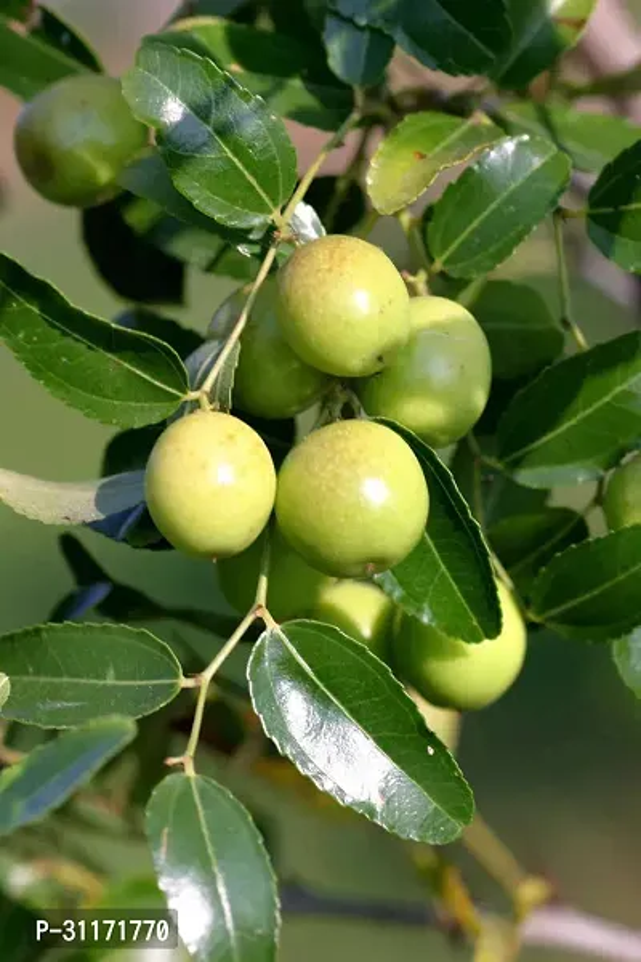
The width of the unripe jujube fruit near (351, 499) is one inch.
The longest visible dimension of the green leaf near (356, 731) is two inches.
